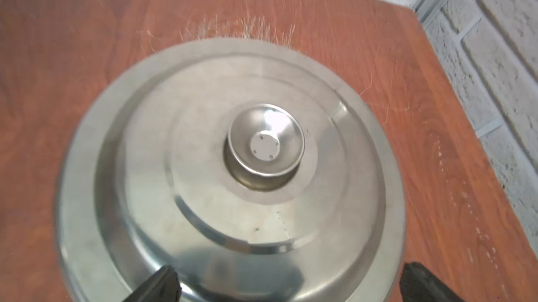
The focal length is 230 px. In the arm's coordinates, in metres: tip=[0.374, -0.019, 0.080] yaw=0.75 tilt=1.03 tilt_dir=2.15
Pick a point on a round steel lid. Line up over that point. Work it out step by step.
Round steel lid: at (222, 174)
Where the gripper would land: (271, 285)
Error right in the image: about -0.038 m
Error up in the image: about 0.059 m
Image right, in the arm's axes = (cos(yaw), sin(yaw)) = (cos(0.75), sin(0.75)) = (0.732, 0.682)
Image up, in the arm's axes = (-sin(yaw), cos(yaw)) = (-0.682, 0.732)
Move = error right * image right + error up * image up = -0.038 * (0.732, 0.682) + 0.059 * (-0.682, 0.732) = (-0.068, 0.017) m
Goal = tip + move = (0.374, -0.019) + (-0.068, 0.017) = (0.306, -0.002) m
Length of the move = sqrt((-0.068)^2 + 0.017^2) = 0.070 m
Lined up before moving (within 0.02 m)? 0.070 >= 0.02, so no
